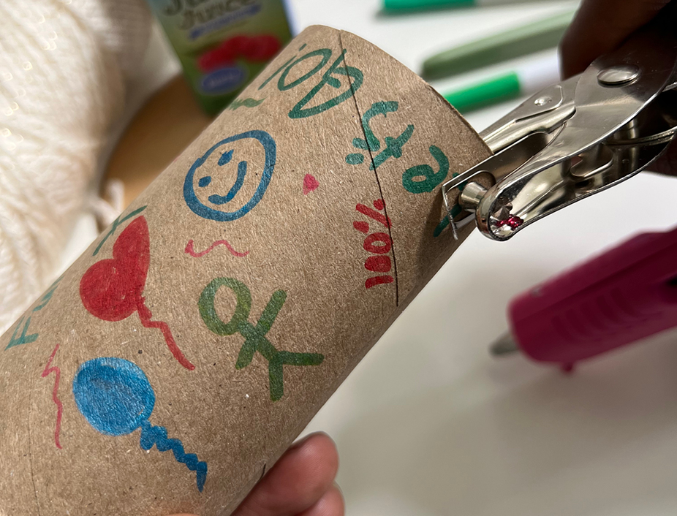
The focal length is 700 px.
camera distance: point (422, 324) less than the green marker at (498, 47)? Yes or no?
Answer: yes
Give the depth of point (414, 276) relative to the camera.
Answer: It's roughly 153 millimeters from the lens.
depth from camera for point (663, 132)
Answer: The camera is 157 millimeters from point (663, 132).
